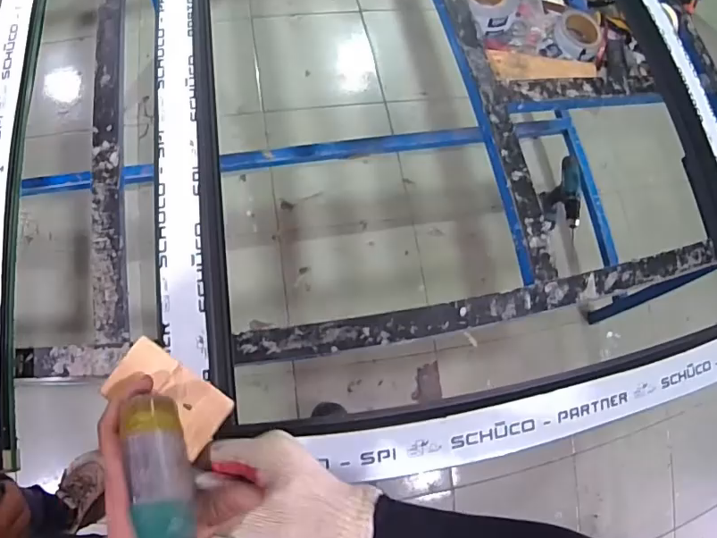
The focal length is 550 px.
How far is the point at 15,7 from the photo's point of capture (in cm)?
70.3

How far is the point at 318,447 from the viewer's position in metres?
0.61

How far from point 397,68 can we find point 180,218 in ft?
4.43

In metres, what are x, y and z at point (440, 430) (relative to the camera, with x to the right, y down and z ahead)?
(0.104, 0.195, 0.646)

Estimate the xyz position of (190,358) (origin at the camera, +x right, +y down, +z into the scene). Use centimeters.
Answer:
(-18.9, 10.7, 61.0)

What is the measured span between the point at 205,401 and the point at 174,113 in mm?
483

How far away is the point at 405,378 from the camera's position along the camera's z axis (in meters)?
1.55

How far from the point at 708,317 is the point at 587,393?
156.8cm

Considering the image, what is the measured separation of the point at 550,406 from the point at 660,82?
2.262 ft

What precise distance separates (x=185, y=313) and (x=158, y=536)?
15.41 inches

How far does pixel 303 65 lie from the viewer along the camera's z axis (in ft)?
5.74

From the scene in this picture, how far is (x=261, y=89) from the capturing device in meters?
1.71

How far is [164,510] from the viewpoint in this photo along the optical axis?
0.872 ft

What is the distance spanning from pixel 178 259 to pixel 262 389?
0.89 metres

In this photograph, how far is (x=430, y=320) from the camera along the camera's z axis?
0.73 meters

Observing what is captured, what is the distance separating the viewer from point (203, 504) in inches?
12.37

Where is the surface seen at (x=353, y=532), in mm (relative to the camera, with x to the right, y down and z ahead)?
(5, 196, 378)

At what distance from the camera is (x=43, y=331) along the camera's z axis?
1382 mm
